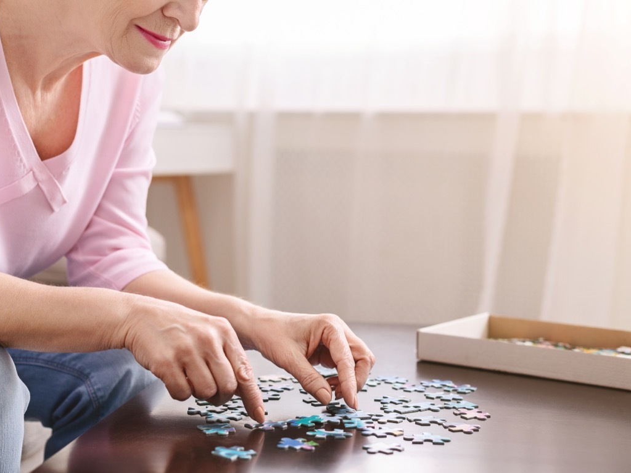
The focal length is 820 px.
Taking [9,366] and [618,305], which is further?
[618,305]

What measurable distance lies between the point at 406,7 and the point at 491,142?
22.2 inches

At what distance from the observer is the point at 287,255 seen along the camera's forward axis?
10.5 ft

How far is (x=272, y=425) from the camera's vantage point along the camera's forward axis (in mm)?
890

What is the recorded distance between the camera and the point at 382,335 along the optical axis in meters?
1.46

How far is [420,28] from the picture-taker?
2.90m

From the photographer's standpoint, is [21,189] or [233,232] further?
[233,232]

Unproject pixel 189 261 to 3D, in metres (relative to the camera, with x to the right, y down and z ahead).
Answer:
(-0.53, 0.11, 3.43)

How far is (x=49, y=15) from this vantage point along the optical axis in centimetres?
115

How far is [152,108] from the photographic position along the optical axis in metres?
1.45

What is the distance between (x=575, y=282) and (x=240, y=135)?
1.36 meters

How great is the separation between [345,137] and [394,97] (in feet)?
0.79

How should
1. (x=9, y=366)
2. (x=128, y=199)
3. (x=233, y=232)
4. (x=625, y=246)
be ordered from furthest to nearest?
(x=233, y=232) > (x=625, y=246) > (x=128, y=199) > (x=9, y=366)

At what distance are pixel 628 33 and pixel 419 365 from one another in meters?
1.85

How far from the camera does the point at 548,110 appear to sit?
2.75 meters

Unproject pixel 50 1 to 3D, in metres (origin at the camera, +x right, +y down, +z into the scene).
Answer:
(-0.37, -0.33, 1.14)

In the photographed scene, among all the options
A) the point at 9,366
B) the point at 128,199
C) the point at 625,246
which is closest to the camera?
the point at 9,366

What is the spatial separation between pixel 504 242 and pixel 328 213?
0.67 metres

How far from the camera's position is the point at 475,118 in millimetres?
2885

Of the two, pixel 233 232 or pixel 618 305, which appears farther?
pixel 233 232

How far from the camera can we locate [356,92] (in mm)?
3020

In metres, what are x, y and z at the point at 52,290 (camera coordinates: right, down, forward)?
(-0.31, 0.06, 0.98)

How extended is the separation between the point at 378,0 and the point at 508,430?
2283mm
